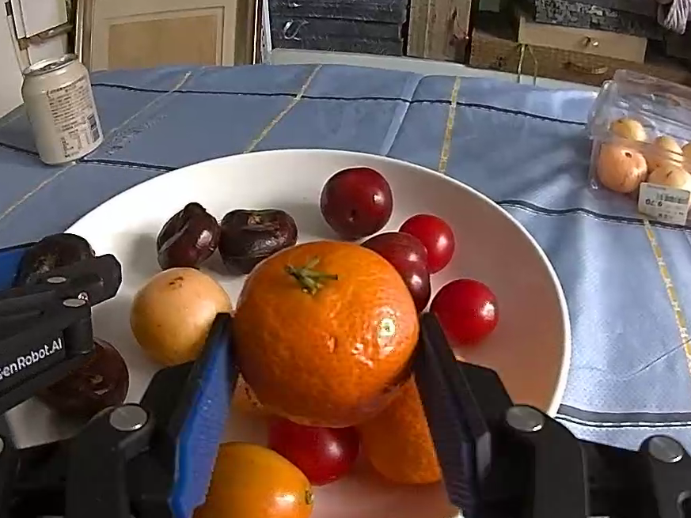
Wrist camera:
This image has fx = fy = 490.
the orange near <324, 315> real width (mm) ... 43
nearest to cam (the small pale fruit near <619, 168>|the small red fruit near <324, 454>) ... small red fruit
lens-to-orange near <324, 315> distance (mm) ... 105
